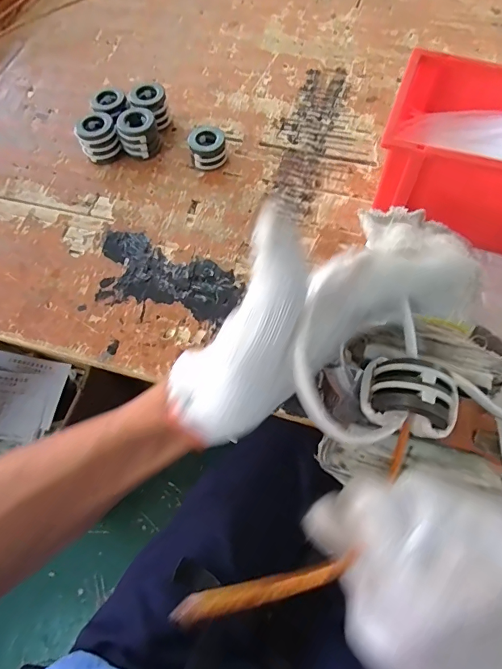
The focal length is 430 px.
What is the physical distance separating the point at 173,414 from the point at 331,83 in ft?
1.910

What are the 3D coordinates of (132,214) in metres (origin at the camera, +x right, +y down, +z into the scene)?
(-0.144, -0.146, 0.521)

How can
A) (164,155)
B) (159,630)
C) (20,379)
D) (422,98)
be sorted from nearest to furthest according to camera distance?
1. (159,630)
2. (422,98)
3. (164,155)
4. (20,379)

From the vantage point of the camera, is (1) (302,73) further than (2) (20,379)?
No

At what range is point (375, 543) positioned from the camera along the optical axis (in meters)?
0.197

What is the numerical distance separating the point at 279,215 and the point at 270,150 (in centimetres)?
11.3

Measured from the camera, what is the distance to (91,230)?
51.2cm

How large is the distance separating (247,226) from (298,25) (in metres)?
0.411

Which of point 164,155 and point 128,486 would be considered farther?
point 164,155

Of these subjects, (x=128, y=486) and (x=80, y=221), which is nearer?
(x=128, y=486)

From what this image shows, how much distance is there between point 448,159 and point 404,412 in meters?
0.267

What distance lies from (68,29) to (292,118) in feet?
1.351

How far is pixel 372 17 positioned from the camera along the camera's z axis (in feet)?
2.270

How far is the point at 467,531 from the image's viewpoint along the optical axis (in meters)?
0.197

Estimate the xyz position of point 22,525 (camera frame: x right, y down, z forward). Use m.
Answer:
(-0.136, 0.113, 0.255)

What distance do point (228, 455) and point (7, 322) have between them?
0.304 meters

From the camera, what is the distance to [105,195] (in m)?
0.536

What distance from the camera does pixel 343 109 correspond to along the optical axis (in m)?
0.595

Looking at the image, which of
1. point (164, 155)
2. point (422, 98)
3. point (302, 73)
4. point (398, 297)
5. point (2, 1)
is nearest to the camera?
point (398, 297)

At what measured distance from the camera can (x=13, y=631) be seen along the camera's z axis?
1.006 metres

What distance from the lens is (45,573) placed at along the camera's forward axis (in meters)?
1.044

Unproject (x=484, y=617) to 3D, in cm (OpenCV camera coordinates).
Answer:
(9.4, 11.3, 17.2)

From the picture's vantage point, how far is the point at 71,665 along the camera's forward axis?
43.0 centimetres
